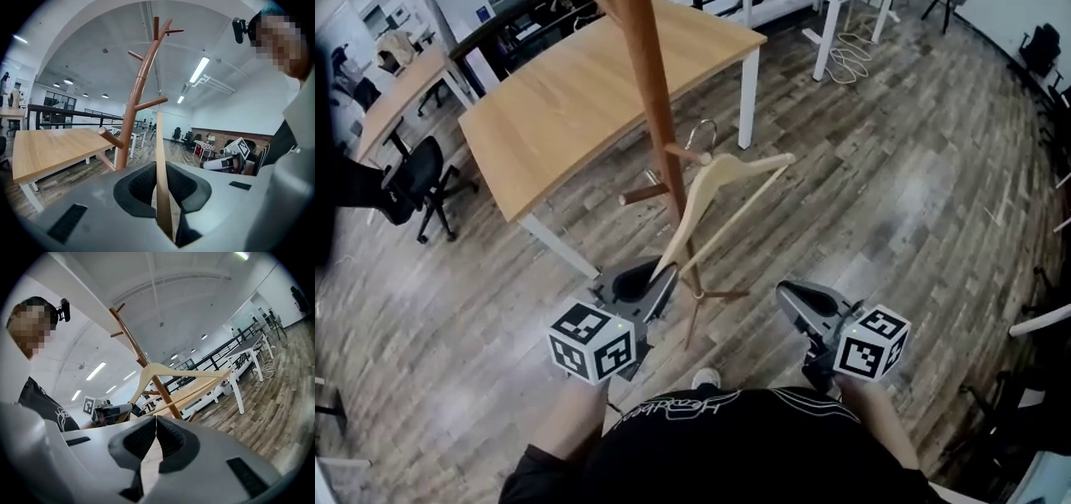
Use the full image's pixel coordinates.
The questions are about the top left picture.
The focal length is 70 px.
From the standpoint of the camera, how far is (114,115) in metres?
5.186

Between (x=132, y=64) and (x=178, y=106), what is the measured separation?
4.091 metres

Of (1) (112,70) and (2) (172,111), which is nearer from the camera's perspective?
(1) (112,70)

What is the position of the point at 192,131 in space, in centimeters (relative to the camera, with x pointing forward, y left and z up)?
(514.9, -244.3, -45.6)

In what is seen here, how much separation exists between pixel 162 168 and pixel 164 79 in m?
4.044

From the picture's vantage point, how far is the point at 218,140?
94.40 inches

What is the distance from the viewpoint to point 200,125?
13.312 feet

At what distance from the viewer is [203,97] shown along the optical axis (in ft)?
11.892

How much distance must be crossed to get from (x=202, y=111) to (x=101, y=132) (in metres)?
4.773

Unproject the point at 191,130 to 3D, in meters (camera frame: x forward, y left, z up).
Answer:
(5.382, -2.470, -0.400)

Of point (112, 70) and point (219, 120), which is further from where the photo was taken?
point (112, 70)

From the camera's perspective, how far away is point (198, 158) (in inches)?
116.96

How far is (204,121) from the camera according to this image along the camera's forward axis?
11.771ft

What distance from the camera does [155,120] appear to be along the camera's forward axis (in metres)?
5.809

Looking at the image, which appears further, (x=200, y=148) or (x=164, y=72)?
(x=200, y=148)

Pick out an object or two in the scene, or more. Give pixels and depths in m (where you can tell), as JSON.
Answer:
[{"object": "hanger", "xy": [160, 158]}, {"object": "rack", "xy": [140, 93], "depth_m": 0.190}]

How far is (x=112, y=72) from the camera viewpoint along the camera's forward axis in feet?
9.982

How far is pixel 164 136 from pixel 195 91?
146.16 inches
